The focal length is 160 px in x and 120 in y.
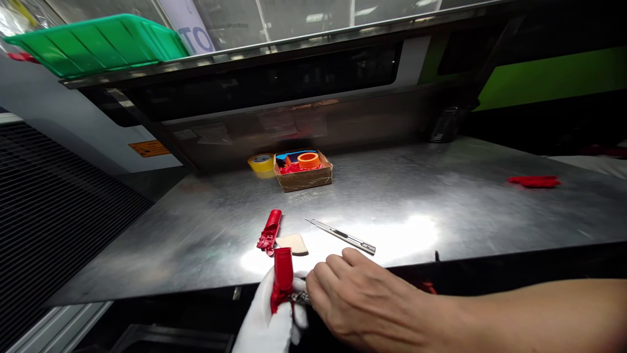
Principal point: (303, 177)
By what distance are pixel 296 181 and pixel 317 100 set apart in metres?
0.39

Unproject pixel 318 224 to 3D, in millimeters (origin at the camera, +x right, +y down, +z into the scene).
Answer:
(32, 137, 341)

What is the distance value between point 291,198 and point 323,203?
0.306ft

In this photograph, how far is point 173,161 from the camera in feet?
2.20

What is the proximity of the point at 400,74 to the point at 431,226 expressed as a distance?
1.966 ft

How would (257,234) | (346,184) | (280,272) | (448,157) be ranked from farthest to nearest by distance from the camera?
1. (448,157)
2. (346,184)
3. (257,234)
4. (280,272)

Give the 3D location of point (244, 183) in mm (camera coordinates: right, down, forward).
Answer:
(-211, 28, 549)

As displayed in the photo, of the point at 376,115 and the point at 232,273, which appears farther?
the point at 376,115

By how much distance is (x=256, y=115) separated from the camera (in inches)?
21.84

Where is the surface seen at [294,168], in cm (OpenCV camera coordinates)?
(-3.6, -4.2, 56.2)

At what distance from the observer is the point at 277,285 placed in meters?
0.20

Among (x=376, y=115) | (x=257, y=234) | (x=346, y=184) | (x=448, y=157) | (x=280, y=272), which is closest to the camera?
(x=280, y=272)

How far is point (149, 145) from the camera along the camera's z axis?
0.63 m

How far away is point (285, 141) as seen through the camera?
0.64 m

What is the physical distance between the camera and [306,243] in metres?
0.31

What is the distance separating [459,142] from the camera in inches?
24.04

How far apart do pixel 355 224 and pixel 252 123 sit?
601 millimetres

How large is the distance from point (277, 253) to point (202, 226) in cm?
28.3

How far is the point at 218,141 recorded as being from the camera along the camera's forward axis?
1.922 ft

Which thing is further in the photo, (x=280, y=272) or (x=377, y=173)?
(x=377, y=173)

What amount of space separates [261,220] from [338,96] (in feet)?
1.89

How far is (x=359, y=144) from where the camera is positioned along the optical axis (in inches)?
25.73

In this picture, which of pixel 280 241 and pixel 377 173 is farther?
pixel 377 173
